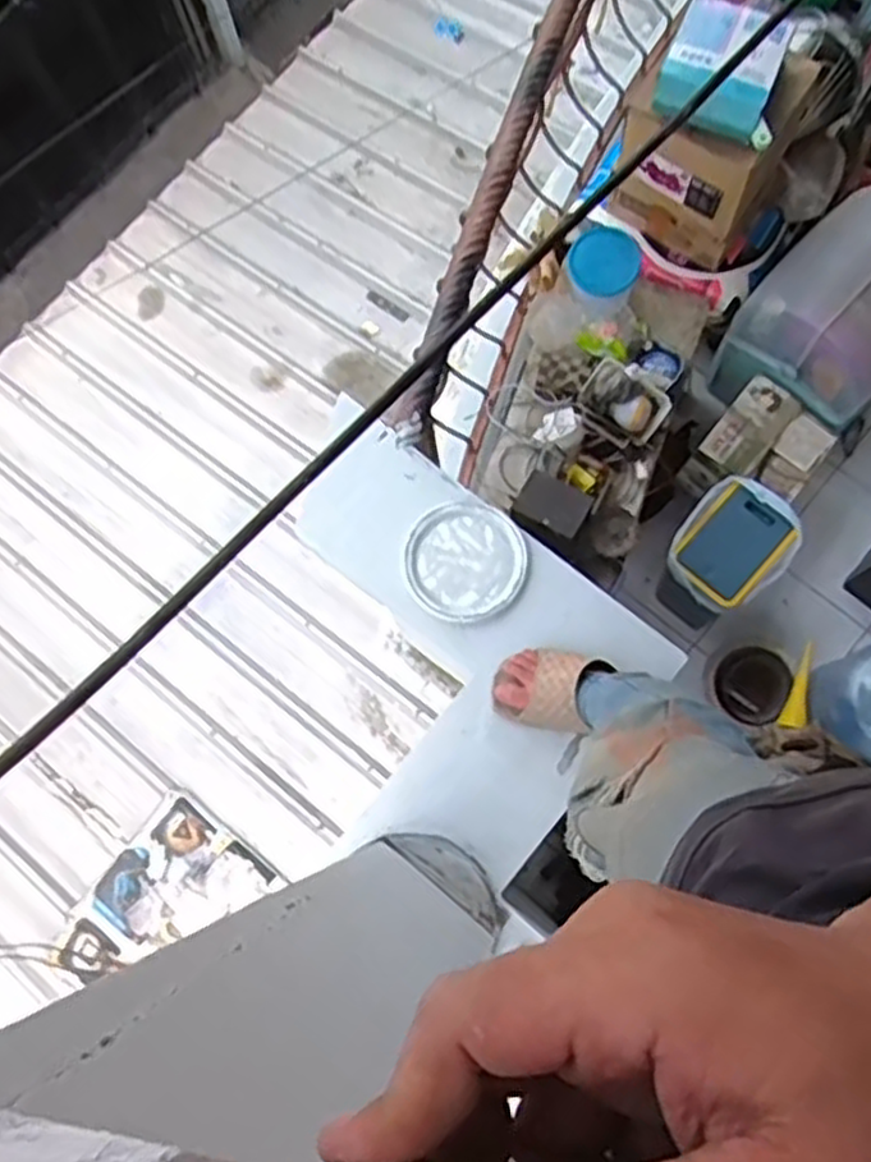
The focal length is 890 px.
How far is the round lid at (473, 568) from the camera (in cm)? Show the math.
Opposite edges: (469, 496), (469, 626)
Real size ~ 18.8 cm
Size in pixels = 626 - 496 = 130 px
Distance = focal length * real size / size in pixels = 890 * 18.8 / 130 = 128.7 cm
